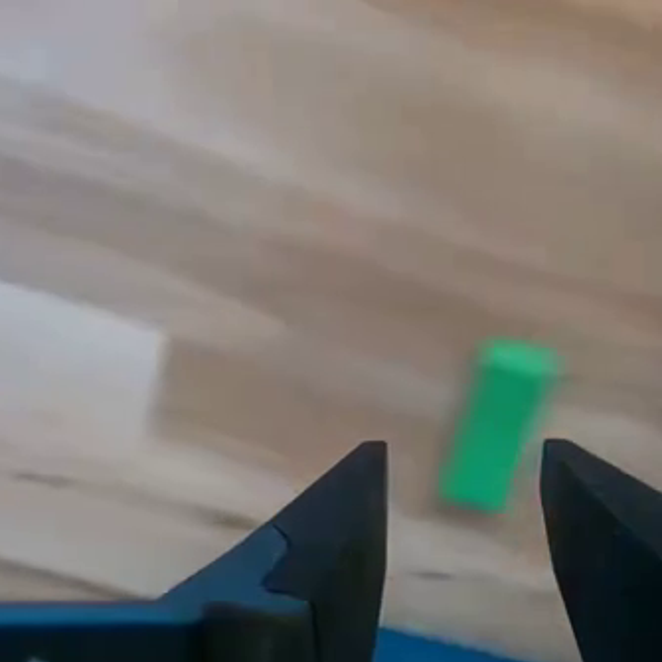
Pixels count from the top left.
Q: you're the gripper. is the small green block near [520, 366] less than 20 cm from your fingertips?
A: Yes.
